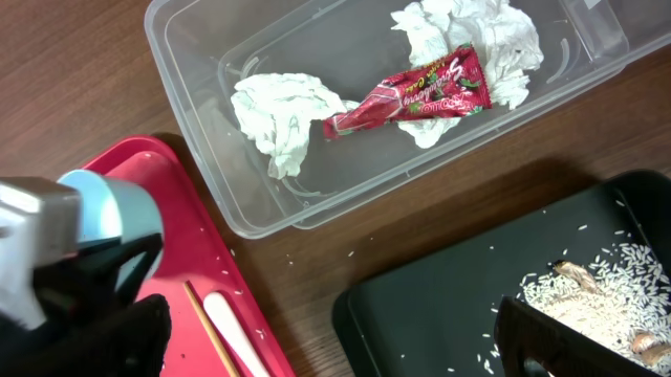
Query: Is the black tray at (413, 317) positioned to the left or right of the gripper in this frame?
Result: right
Query: In the gripper's own frame, what is the left/right and up/down move toward the red snack wrapper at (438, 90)?
Result: 8.3 cm to the right / 2.9 cm up
Query: How far forward, along the gripper's axis, is the black tray from the tips of the jaws?
Result: 15.3 cm
Query: Estimate the distance between the camera and the red snack wrapper.
Result: 27.0 cm
Query: Homework: in the wrist camera image, how far above or below the gripper axis is the black tray?
Result: 15.7 cm down
